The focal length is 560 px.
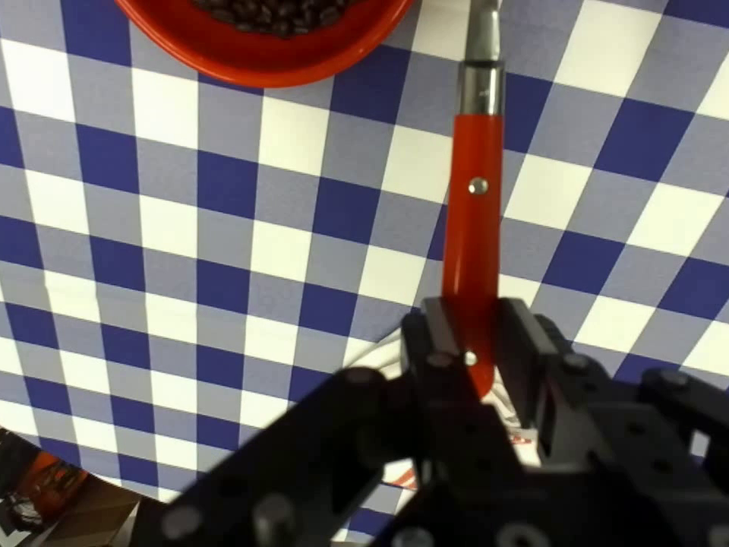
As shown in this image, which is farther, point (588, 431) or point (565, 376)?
point (565, 376)

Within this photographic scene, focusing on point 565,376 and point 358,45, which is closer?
point 565,376

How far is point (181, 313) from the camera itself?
1.463ft

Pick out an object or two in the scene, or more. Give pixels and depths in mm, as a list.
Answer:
- spoon (474, 206): 158 mm

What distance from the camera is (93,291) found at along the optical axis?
444 millimetres

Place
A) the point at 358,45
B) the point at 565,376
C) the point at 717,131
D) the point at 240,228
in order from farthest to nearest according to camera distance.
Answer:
the point at 240,228 > the point at 717,131 > the point at 358,45 > the point at 565,376

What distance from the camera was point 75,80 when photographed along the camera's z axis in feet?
1.135

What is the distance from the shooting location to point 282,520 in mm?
84

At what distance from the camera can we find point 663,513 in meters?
0.077

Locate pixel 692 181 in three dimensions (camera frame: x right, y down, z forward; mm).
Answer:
(196, -55, 332)

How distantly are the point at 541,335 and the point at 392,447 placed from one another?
2.00 inches

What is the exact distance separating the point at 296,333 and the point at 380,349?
69 mm

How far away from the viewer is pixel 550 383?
12.3cm

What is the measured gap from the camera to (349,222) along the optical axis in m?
0.378

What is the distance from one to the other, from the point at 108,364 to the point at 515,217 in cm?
36.7

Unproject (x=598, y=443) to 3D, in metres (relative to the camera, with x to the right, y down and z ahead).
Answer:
(0.041, 0.030, 0.098)

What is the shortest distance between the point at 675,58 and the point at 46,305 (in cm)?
47.9

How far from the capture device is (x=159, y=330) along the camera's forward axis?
0.460 metres
